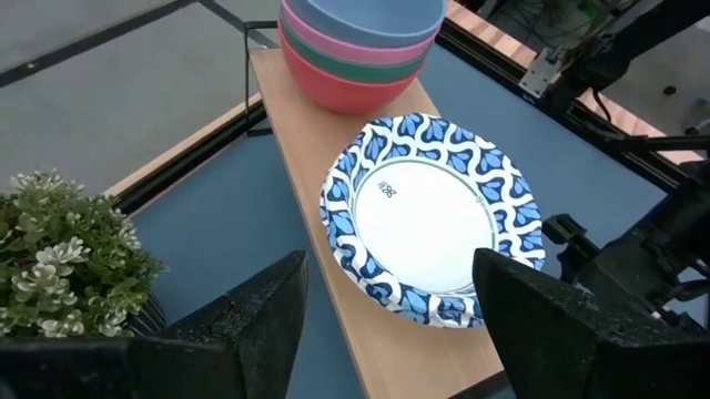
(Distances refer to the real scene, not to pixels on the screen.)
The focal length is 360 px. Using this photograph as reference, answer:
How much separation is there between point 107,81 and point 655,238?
179.1cm

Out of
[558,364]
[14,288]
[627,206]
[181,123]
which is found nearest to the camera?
[558,364]

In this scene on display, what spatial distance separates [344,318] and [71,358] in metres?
0.247

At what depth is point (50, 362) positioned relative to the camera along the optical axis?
0.035 m

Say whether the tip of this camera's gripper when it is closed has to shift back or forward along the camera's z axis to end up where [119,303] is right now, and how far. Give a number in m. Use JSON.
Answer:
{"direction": "forward", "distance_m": 0.108}

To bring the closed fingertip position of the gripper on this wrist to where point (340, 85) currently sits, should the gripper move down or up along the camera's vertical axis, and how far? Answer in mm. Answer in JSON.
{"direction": "up", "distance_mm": 122}

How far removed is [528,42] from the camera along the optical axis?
1.936 m

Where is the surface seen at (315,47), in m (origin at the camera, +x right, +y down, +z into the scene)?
(-0.035, -0.126, 0.290)

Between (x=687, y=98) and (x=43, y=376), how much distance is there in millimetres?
3471

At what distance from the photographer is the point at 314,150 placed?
0.349m

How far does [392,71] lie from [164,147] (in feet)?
4.268

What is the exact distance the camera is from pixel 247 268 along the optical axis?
422 mm

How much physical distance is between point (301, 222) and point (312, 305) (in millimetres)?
110

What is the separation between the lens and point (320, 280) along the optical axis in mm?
436

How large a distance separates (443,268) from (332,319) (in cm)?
18.0

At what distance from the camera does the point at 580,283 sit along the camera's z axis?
353 millimetres

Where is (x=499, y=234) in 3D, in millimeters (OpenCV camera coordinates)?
(121, 27, 307)

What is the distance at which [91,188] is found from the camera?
121.9 centimetres

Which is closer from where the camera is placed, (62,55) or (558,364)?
(558,364)

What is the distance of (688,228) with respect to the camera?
32.3 centimetres

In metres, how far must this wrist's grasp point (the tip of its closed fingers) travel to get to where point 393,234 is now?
0.189

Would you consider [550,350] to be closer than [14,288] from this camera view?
Yes

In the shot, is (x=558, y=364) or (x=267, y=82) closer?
(x=558, y=364)

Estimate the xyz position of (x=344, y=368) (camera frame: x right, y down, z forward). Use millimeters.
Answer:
(-15, 181, 390)

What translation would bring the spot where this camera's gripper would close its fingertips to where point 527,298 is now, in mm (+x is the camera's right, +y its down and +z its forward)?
(26, 2, -33)

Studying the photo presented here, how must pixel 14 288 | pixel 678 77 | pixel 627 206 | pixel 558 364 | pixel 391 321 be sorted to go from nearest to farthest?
pixel 558 364 < pixel 14 288 < pixel 391 321 < pixel 627 206 < pixel 678 77

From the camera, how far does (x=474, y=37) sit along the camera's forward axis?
2.523 feet
